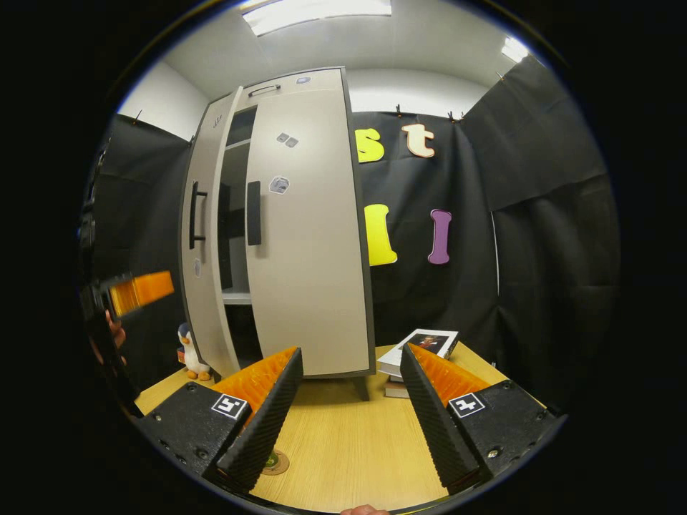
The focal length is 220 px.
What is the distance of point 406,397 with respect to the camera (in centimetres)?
38.6

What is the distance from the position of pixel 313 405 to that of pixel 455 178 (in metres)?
1.168

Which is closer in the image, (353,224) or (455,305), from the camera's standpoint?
(353,224)

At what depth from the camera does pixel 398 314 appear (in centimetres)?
88.2

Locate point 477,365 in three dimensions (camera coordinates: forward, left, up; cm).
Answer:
(45.6, -39.5, -34.6)

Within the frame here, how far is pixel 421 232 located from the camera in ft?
2.880

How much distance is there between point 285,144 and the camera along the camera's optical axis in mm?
376

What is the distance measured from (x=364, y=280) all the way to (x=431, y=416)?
0.315 meters

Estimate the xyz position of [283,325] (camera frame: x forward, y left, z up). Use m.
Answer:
(0.371, 0.111, -0.139)

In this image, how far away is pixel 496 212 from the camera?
0.817m

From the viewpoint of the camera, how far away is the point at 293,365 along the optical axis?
0.117 meters

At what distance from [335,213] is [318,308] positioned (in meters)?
0.193

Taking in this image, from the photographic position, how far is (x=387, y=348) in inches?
28.35

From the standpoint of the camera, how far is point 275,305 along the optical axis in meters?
0.372

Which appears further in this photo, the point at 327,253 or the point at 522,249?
the point at 522,249

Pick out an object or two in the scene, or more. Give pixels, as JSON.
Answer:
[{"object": "coaster", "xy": [275, 462]}]

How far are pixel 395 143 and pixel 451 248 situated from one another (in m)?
0.625
